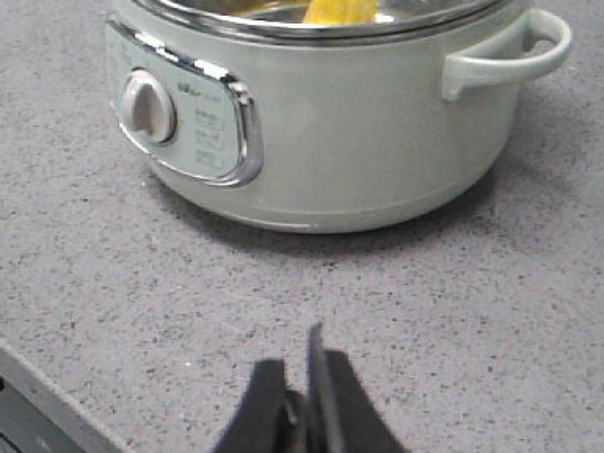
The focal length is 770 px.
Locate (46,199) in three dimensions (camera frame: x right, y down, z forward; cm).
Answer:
(-15.8, -1.7, 47.6)

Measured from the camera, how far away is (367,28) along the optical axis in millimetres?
346

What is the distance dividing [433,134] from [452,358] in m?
0.112

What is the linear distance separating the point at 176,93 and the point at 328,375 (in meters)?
0.296

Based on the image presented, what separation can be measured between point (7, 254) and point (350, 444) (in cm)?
39.2

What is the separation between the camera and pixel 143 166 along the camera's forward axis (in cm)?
50.0

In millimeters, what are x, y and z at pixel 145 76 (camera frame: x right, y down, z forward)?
(-79, -76, 387)

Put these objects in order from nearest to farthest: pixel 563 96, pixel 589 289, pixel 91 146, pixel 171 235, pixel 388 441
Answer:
1. pixel 388 441
2. pixel 589 289
3. pixel 171 235
4. pixel 91 146
5. pixel 563 96

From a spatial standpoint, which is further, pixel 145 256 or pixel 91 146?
pixel 91 146

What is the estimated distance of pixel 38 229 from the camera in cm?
45.5

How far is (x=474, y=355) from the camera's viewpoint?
0.386 metres

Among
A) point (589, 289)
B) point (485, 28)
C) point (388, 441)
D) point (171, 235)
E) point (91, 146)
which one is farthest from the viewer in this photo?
point (91, 146)

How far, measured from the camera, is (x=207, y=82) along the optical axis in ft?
1.204

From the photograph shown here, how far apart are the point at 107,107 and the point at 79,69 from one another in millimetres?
60

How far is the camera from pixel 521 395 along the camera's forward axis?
0.368 m

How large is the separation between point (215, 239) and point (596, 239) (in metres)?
0.220

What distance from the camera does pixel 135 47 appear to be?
0.391 m

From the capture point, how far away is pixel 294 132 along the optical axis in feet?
1.230

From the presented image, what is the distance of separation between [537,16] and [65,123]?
0.322m

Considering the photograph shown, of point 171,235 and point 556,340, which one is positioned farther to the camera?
point 171,235

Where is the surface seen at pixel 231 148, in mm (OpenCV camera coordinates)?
(-35, -39, 383)

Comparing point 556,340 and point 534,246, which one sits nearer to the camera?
point 556,340

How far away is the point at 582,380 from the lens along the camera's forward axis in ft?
1.231
